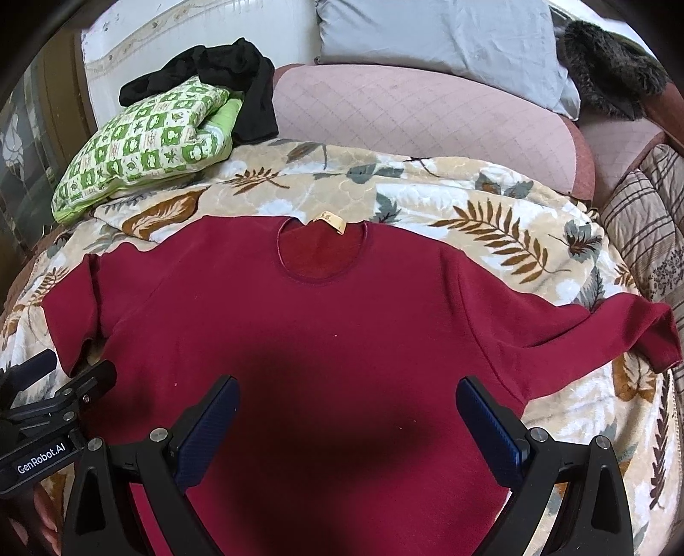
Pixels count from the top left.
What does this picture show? A dark red long-sleeved top is spread out on a leaf-patterned cover, with cushions and pillows behind it and black gripper parts in the foreground.
What's the depth to the red shirt at [324, 343]? [centimetres] Number only. 19.5
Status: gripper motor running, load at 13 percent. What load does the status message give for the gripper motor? The gripper motor load is 13 percent.
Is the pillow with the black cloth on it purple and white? No, that pillow is green and white.
